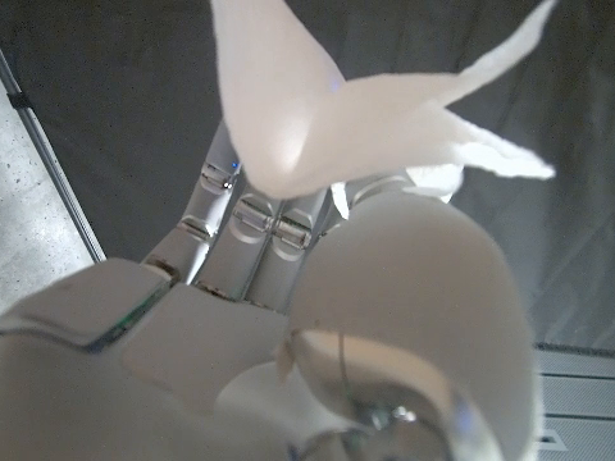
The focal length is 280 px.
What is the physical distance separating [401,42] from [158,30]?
0.383 metres

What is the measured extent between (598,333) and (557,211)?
1.514 feet

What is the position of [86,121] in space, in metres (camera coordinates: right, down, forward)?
(-0.430, -0.196, 0.520)

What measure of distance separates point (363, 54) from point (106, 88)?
1.475 ft

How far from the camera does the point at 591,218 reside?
640mm

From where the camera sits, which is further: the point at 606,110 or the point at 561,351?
the point at 561,351

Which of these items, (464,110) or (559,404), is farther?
(559,404)

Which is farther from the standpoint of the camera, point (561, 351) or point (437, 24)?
point (561, 351)

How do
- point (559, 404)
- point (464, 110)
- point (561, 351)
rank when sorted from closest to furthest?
1. point (464, 110)
2. point (561, 351)
3. point (559, 404)

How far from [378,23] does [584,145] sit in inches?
16.56

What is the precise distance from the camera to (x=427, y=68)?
0.481m

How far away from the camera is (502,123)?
0.531m

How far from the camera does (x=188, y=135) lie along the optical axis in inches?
21.17

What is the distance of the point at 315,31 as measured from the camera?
0.450m

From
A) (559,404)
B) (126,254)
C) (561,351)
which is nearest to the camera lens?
(126,254)

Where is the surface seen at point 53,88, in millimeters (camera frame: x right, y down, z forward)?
(-468, -240, 488)

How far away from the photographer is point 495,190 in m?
0.602

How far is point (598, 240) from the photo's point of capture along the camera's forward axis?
67.1 centimetres

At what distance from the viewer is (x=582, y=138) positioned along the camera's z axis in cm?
54.8

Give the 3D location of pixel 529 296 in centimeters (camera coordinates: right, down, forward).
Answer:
(55.5, 15.6, 77.1)

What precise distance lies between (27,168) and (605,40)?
1.069 m

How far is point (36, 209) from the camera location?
612 mm
